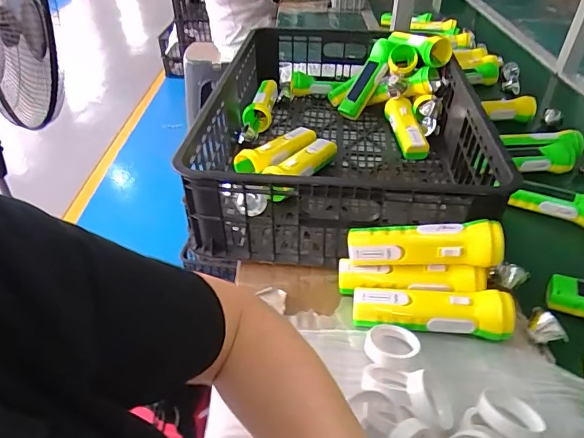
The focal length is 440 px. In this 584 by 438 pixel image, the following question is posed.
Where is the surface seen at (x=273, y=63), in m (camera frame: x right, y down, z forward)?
(-0.034, -0.286, 0.803)

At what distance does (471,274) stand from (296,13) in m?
0.84

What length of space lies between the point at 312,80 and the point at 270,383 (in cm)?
62.7

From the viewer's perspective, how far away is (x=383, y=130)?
0.78m

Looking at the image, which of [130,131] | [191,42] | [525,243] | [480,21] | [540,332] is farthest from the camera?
[130,131]

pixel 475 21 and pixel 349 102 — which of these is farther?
pixel 475 21

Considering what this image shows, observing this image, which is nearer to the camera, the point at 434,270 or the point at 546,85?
the point at 434,270

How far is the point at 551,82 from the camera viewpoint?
910 mm

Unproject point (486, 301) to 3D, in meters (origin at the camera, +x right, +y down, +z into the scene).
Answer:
(0.200, 0.085, 0.448)

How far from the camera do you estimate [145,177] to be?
1937 mm

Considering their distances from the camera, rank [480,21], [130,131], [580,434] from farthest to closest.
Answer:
[130,131]
[480,21]
[580,434]

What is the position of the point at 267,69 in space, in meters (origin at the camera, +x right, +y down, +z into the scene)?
(-0.045, -0.278, 0.814)

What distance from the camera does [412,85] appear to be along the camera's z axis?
2.354 ft

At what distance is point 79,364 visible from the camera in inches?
8.02

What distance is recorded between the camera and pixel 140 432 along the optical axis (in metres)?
0.24

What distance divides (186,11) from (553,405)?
133.3 centimetres

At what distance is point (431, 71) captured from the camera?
0.70 m

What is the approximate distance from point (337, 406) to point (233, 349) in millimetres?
84

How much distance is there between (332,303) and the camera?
1.668ft

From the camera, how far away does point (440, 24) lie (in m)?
0.97

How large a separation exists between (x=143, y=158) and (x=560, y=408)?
1.80 meters

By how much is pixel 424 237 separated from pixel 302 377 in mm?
232
